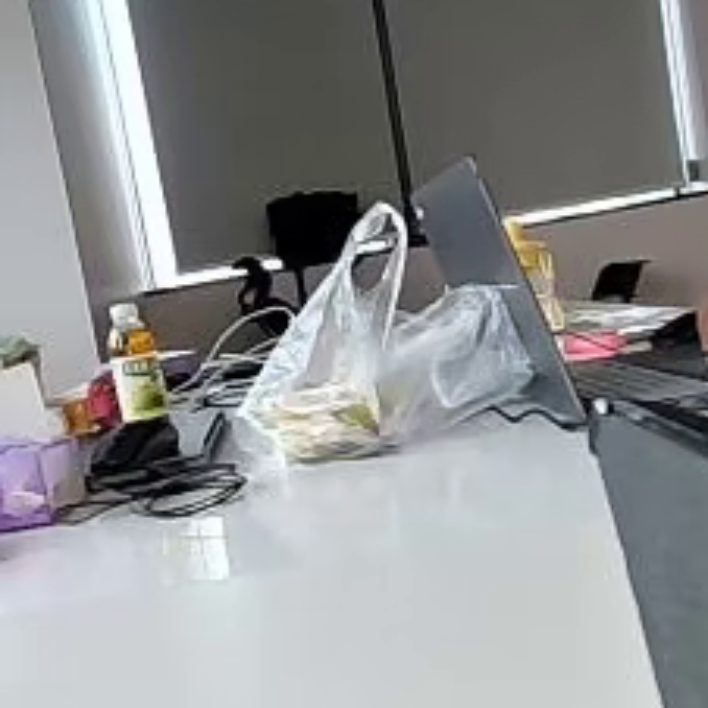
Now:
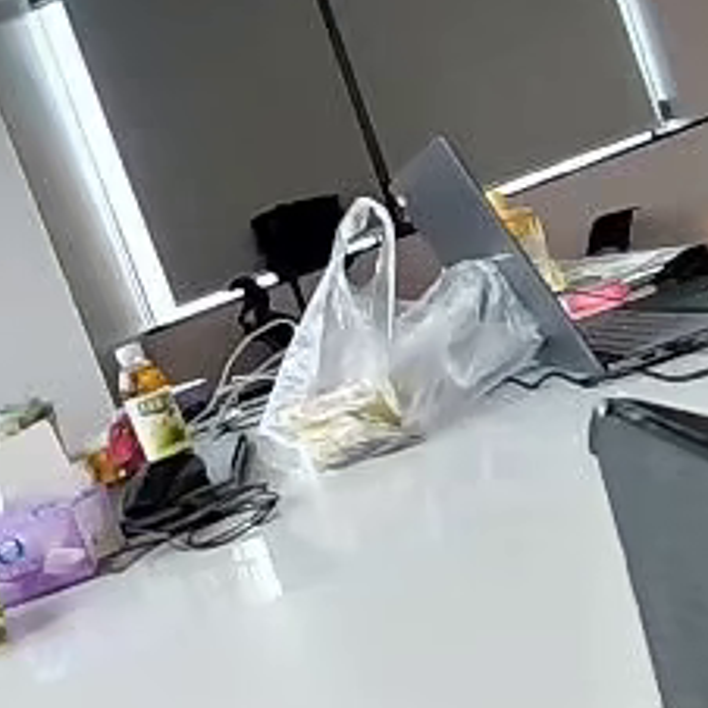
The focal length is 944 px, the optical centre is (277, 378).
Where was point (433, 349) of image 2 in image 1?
[424, 364]
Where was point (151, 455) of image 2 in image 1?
[128, 416]
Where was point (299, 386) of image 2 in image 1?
[286, 377]
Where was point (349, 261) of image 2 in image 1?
[357, 262]
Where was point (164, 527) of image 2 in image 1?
[127, 489]
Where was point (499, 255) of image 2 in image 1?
[505, 284]
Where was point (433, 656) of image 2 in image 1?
[372, 665]
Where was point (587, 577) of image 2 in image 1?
[535, 615]
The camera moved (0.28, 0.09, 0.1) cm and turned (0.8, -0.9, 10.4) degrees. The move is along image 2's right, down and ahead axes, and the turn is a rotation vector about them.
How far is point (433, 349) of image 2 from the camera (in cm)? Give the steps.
In image 1: (424, 364)
Lens distortion: small
With the camera's turn undone = (424, 364) rotated by (-0.8, 0.9, -10.4) degrees = (435, 349)
Disparity in x = 435 - 433 = 2 px, too small to triangulate
Depth by eye ≈ 84.9 cm
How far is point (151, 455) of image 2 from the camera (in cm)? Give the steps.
In image 1: (128, 416)
Lens distortion: small
With the camera's turn undone = (128, 416) rotated by (-0.8, 0.9, -10.4) degrees = (153, 454)
Disparity in x = 153 - 151 = 2 px, too small to triangulate
Depth by eye ≈ 109.3 cm
